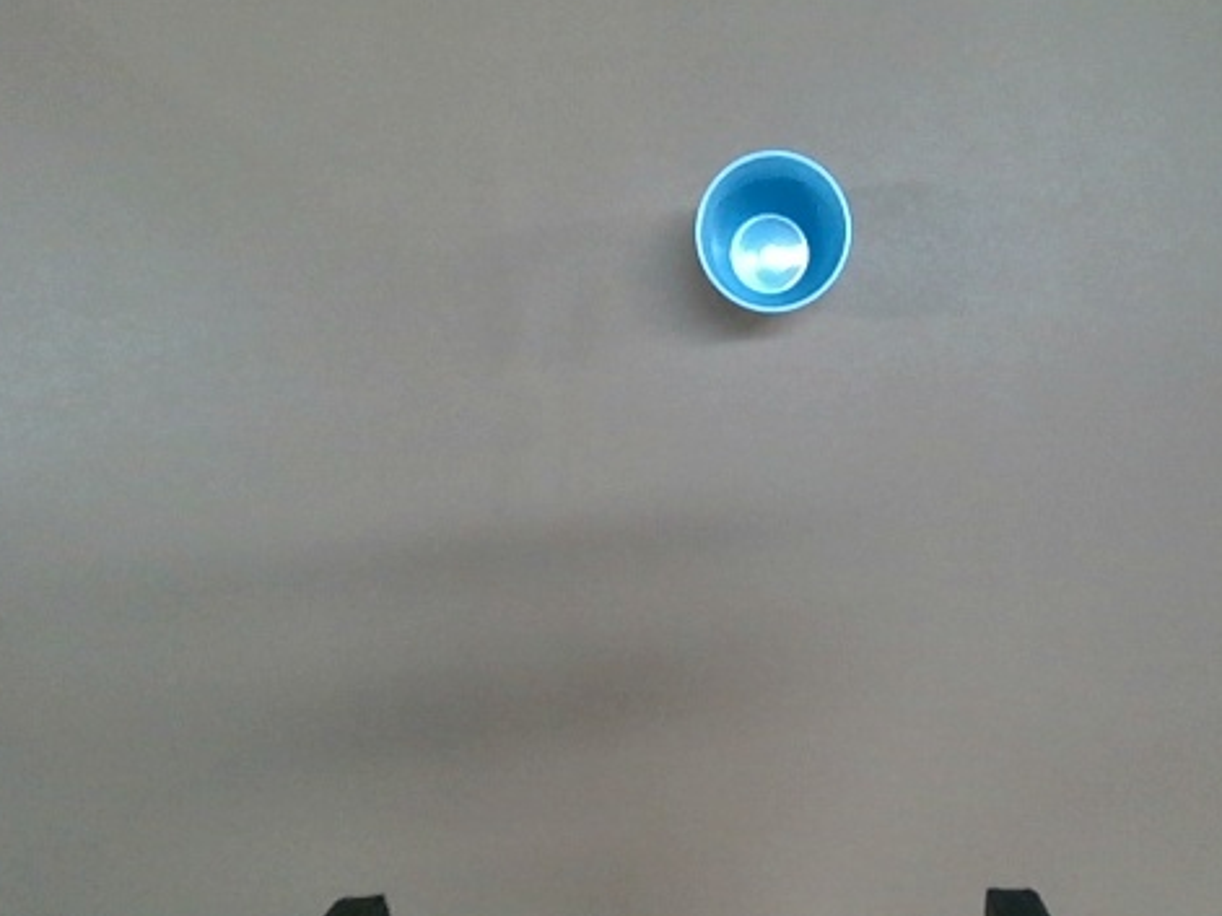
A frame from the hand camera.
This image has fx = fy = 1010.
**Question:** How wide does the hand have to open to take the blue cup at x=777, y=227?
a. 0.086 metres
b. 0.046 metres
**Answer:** a

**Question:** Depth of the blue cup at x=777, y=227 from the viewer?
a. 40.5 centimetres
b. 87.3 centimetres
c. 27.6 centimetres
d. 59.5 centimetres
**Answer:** d

